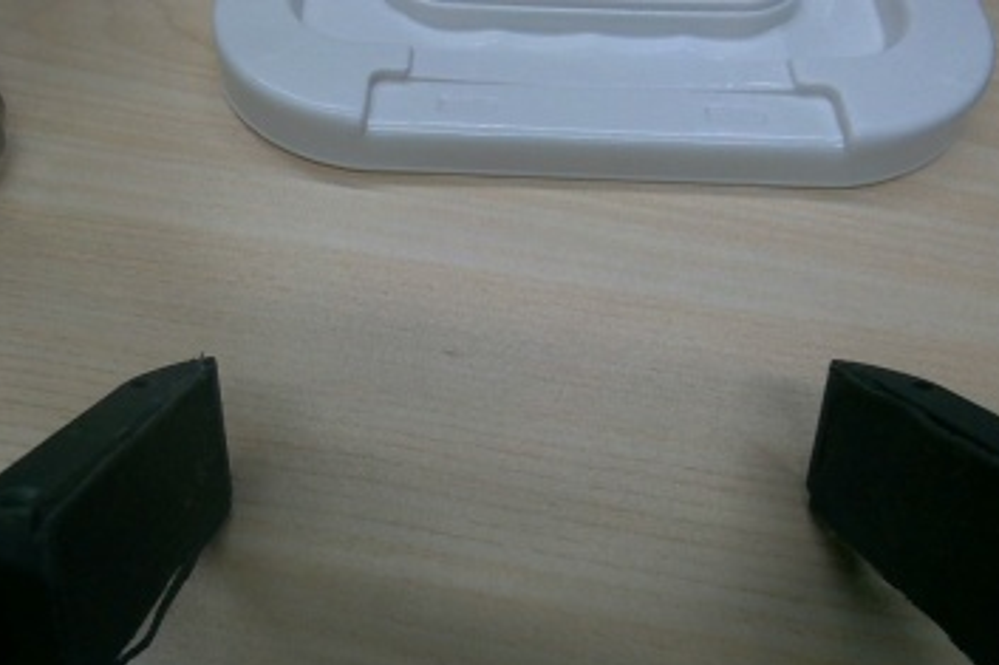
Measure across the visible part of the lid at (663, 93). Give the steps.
Physical span ~ 15.3 cm
Edge pixels: (227, 93), (983, 93)
Span in the image = 983 - 227 = 756 px
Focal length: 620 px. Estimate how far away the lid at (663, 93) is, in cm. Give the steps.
Distance from the camera = focal length * physical span / span in the image = 620 * 15.3 / 756 = 12.5 cm
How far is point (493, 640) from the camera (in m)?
0.09
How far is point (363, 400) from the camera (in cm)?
10.5
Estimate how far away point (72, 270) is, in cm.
11.7
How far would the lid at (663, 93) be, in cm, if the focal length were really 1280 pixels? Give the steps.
Distance from the camera = focal length * physical span / span in the image = 1280 * 15.3 / 756 = 25.9 cm
